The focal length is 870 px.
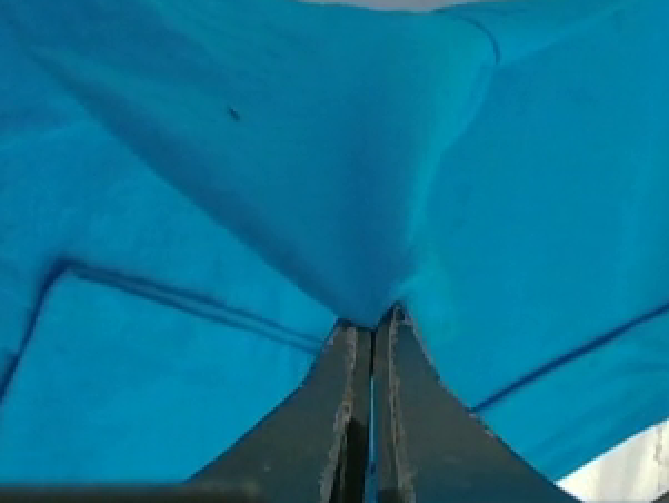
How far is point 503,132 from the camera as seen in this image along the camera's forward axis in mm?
422

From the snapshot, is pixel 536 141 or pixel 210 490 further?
pixel 536 141

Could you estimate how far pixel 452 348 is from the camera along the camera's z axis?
0.455 m

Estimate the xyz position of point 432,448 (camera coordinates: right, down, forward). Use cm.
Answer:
(1.0, 2.0, 8.7)

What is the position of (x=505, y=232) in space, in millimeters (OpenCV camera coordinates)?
(90, -10, 452)

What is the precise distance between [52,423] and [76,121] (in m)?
0.107

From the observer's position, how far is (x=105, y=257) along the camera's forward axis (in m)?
0.303

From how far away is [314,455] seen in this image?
86 mm

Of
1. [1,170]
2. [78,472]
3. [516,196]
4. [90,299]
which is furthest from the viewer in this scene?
[516,196]

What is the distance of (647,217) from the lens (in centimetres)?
54.2

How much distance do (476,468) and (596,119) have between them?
16.49 inches

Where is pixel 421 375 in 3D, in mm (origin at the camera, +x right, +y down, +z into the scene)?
(11, 15, 110)

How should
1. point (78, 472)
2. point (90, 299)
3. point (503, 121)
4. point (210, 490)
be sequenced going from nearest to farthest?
point (210, 490) → point (90, 299) → point (78, 472) → point (503, 121)

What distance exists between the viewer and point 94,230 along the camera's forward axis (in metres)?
0.297

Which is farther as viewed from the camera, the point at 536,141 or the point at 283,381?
the point at 536,141

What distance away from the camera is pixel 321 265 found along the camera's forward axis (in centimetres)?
14.9

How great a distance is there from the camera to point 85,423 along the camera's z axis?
0.319m

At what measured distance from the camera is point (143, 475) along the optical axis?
345 millimetres

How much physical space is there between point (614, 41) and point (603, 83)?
2.3 centimetres

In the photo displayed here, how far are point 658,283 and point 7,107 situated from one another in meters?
0.459

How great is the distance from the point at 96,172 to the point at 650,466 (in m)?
0.567

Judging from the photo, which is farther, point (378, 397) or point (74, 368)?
point (74, 368)

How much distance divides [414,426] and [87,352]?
235 mm
